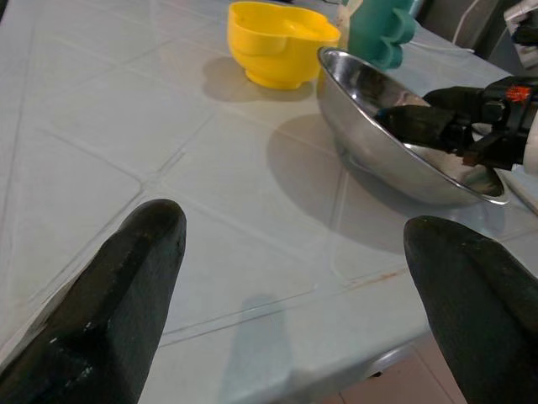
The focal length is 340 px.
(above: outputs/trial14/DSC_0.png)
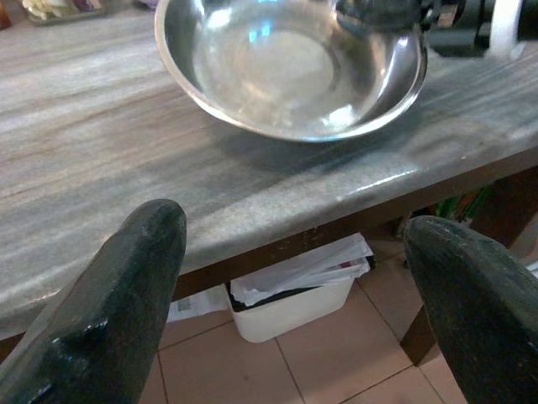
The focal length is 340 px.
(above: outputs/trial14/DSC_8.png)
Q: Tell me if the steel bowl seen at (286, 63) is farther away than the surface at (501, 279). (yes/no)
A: Yes
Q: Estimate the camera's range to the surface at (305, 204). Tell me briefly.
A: Somewhere near 17.0 centimeters.
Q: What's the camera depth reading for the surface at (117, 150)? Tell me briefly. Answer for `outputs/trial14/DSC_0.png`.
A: Roughly 22.4 centimeters from the viewpoint.
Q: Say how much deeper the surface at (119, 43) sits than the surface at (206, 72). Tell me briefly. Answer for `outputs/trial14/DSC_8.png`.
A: I'd say 12.3 centimeters.
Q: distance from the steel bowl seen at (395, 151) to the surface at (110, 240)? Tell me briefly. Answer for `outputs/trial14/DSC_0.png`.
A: Somewhere around 16.0 centimeters.
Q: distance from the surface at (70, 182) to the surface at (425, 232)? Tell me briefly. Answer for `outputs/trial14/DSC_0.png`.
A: ~18.9 centimeters
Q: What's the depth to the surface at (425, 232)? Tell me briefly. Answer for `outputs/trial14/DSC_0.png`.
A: Maybe 9.2 centimeters.
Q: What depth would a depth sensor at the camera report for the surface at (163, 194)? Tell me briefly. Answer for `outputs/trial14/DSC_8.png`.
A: 17.5 centimeters.
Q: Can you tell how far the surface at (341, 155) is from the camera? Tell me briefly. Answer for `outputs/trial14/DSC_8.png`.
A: Depth: 19.4 centimeters.
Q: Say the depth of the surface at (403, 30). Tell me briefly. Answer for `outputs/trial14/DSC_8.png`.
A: Roughly 21.2 centimeters.
